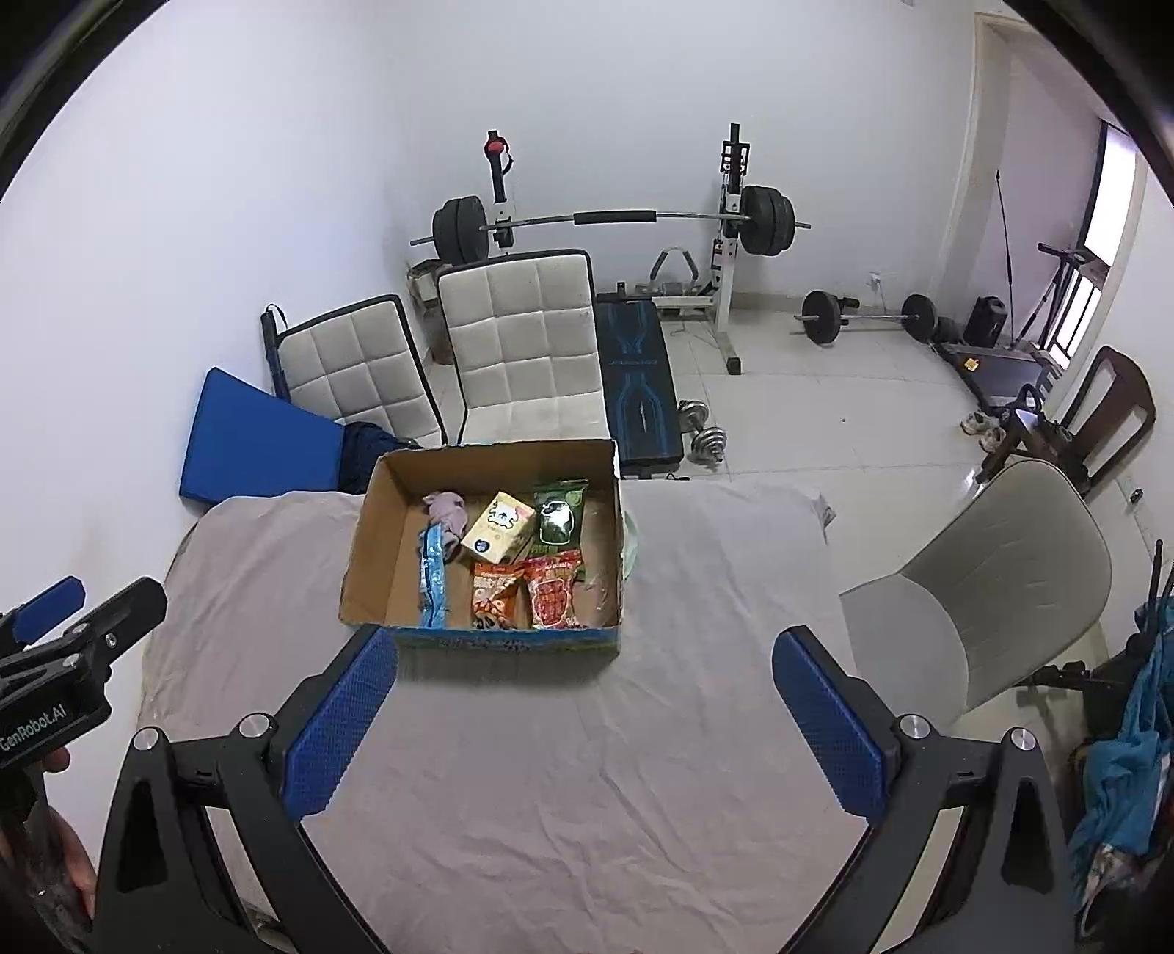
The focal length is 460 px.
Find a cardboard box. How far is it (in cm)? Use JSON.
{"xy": [381, 588], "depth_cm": 59.1}
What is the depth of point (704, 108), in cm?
144.8
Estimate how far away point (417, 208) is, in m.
1.82
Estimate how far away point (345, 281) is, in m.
1.40
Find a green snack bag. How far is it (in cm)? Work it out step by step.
Pixel: (556, 501)
Endpoints: (555, 552), (561, 481)
Span in the image = √((561 - 555)² + (552 - 481)²) = 71 px
True span ≈ 10.2 cm
Distance = focal length · true span / span in the image = 460 · 10.2 / 71 = 66.1 cm
